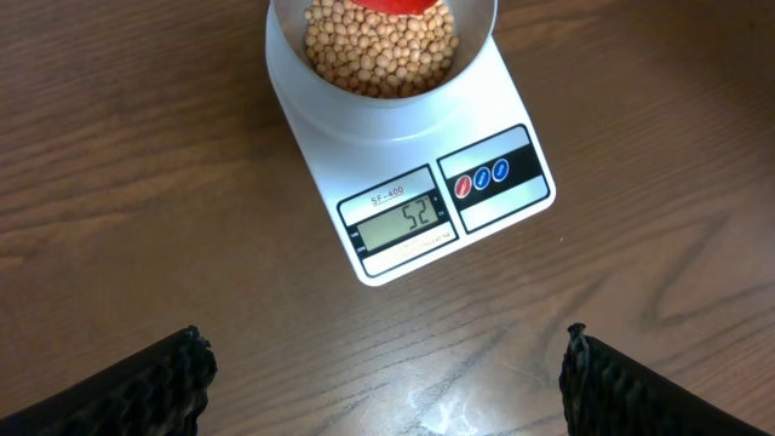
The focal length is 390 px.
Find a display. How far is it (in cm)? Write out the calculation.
Location: (409, 217)
Opposite edges: (363, 238), (433, 207)
Size in pixels = sqrt((433 - 363)^2 + (238 - 207)^2) = 77 px
True size ≈ 5.1 cm
Distance = focal length * true size / size in pixels = 390 * 5.1 / 77 = 25.8 cm
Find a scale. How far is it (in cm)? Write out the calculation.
Location: (429, 167)
Opposite edges: (303, 154), (503, 65)
Size in pixels = sqrt((503 - 303)^2 + (154 - 65)^2) = 219 px
True size ≈ 15.0 cm
Distance = focal length * true size / size in pixels = 390 * 15.0 / 219 = 26.7 cm
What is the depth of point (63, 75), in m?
0.267
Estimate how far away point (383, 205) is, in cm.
26.0
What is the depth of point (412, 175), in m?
0.261
